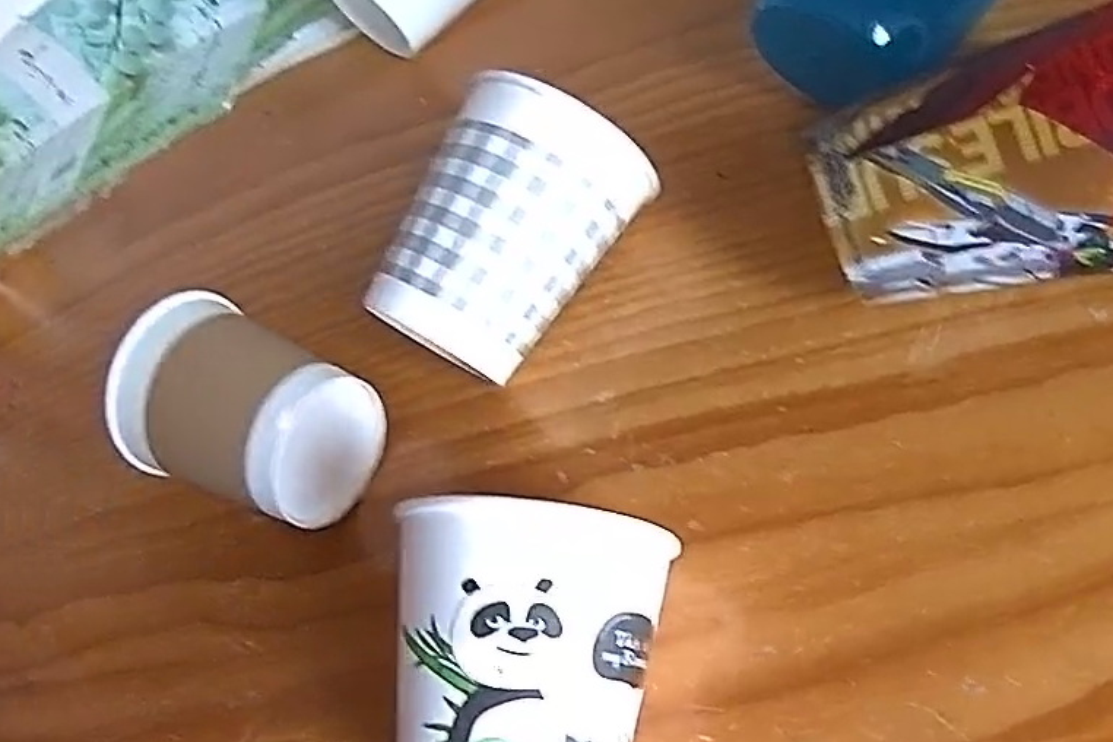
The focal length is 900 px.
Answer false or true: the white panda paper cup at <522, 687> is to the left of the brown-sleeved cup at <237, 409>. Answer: False
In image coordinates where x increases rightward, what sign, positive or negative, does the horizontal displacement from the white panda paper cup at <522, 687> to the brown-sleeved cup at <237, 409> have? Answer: Negative
